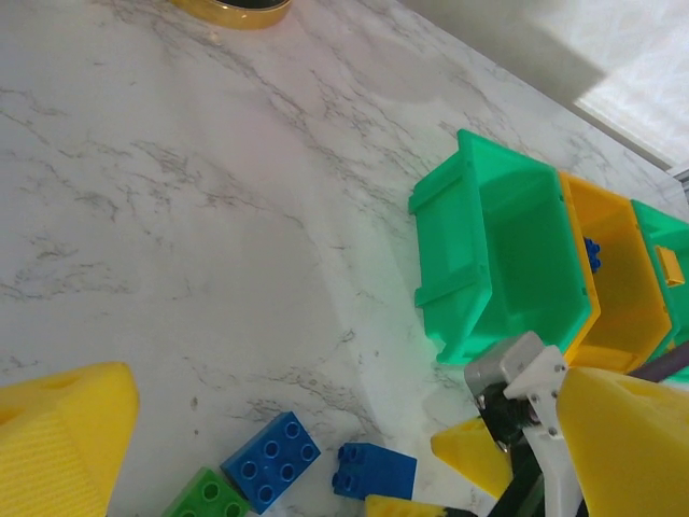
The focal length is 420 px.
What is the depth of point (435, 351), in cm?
34.8
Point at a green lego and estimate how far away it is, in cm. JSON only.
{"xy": [207, 495], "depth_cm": 21.8}
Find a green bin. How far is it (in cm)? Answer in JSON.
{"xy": [501, 266], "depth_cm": 42.1}
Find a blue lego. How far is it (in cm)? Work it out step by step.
Location: (273, 458)
Endpoints: (240, 489), (306, 433)
Size in pixels = √((306 - 240)² + (489 - 433)²) = 87 px
Actual size ≈ 4.6 cm
Depth = focal length · actual size / size in pixels = 420 · 4.6 / 87 = 22.2 cm
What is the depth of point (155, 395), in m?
0.24
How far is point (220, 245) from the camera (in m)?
0.29
